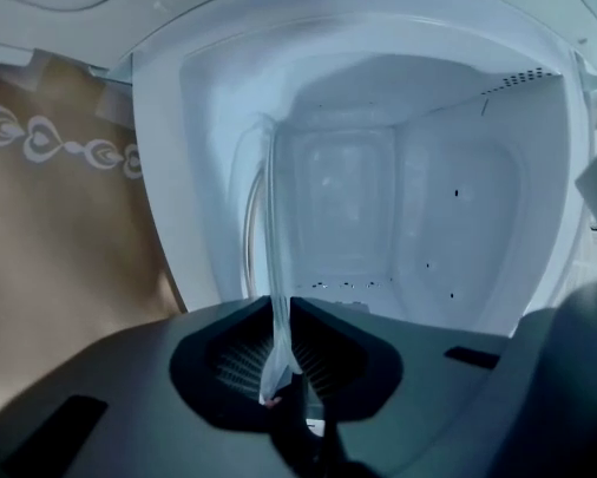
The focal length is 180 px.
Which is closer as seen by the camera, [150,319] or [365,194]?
[150,319]

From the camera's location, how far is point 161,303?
9.4cm

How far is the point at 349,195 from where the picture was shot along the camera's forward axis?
30.5 cm

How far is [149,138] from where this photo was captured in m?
0.054

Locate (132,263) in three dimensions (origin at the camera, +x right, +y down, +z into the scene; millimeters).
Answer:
(-90, 16, 75)

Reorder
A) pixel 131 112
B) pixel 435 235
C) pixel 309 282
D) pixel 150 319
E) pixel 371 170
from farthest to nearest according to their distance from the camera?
pixel 309 282, pixel 371 170, pixel 435 235, pixel 150 319, pixel 131 112

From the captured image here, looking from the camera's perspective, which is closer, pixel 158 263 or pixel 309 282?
pixel 158 263

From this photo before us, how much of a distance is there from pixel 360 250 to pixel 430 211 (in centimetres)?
15.5

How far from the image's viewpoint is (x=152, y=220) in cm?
8.8

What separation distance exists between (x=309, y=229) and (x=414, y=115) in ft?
0.801

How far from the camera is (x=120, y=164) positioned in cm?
6.2

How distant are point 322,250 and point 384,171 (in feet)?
0.600

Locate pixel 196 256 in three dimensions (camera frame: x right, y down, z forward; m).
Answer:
(-0.050, 0.010, 0.081)

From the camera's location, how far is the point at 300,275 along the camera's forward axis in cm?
35.7

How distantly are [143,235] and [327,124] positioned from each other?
26.9 cm

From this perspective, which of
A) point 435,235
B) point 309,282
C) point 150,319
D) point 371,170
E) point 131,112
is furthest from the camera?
point 309,282

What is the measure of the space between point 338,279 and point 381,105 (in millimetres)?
303

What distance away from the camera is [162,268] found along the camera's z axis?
96mm

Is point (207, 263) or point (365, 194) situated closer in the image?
point (207, 263)

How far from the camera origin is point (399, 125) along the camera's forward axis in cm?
21.7

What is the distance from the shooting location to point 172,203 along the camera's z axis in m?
0.068

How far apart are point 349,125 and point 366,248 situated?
8.77 inches

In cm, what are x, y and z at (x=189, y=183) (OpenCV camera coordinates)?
(-4.7, -2.3, 6.6)
